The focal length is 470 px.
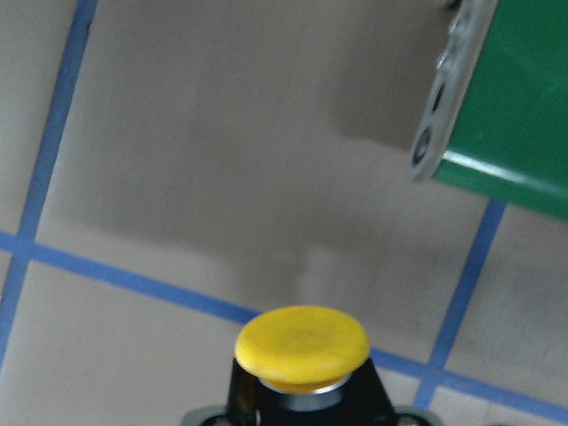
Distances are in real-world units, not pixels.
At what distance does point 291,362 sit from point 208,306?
12.9 cm

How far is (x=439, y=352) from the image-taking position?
0.887ft

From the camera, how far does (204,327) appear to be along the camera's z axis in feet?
0.865

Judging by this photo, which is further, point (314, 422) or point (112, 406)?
point (112, 406)

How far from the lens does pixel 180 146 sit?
0.249m

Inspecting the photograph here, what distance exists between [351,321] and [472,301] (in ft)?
0.446

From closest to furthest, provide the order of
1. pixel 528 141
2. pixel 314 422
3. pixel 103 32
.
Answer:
pixel 314 422
pixel 528 141
pixel 103 32

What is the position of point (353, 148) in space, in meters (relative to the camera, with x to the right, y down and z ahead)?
(0.037, -0.035, 0.252)

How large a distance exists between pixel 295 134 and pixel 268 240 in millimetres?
59

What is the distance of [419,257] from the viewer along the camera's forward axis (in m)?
0.262

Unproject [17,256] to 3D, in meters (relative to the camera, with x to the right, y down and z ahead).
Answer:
(-0.146, 0.024, 0.254)

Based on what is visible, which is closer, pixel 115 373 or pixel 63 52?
pixel 63 52

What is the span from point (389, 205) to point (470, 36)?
101 millimetres

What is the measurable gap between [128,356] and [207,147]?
126 millimetres

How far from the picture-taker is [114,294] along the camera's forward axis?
259 mm

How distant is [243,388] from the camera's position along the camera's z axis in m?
0.136

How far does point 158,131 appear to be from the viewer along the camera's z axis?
24.8 cm

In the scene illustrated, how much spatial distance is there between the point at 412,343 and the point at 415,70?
15.0 centimetres

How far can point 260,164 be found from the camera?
25.2 cm

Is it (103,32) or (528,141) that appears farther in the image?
(103,32)

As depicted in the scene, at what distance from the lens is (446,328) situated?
0.880 feet

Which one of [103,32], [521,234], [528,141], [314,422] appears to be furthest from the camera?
[521,234]

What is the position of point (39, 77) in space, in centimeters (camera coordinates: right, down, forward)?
(-12.8, -7.1, 24.2)
